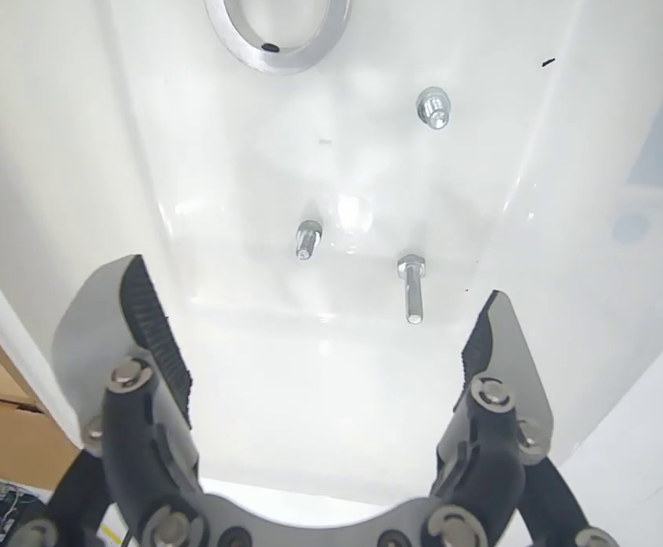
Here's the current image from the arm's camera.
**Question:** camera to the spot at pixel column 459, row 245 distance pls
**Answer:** approximately 19.3cm

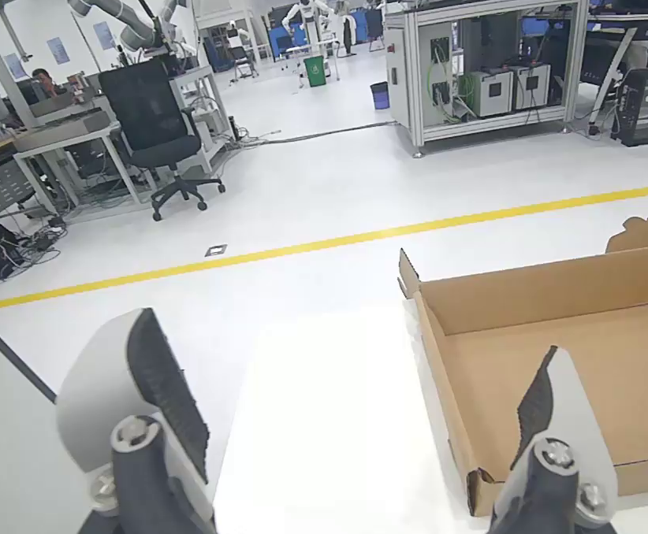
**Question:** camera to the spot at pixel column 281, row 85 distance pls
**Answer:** approximately 596.8cm

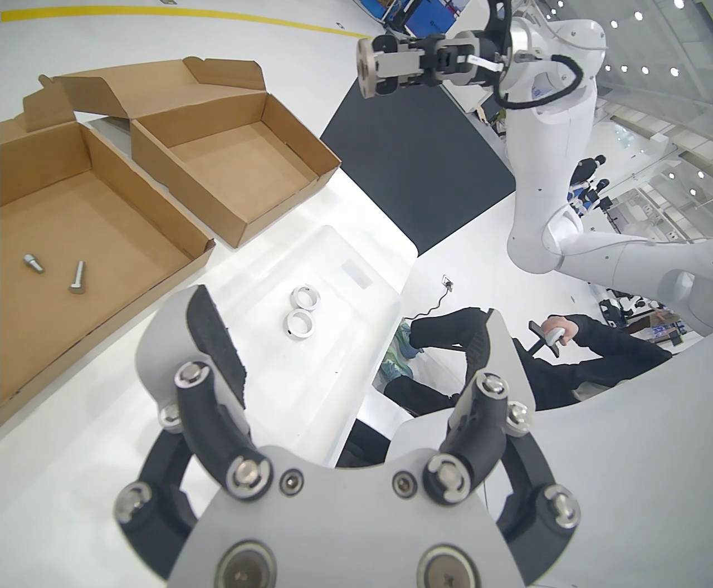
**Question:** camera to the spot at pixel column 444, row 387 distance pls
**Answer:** approximately 164.3cm

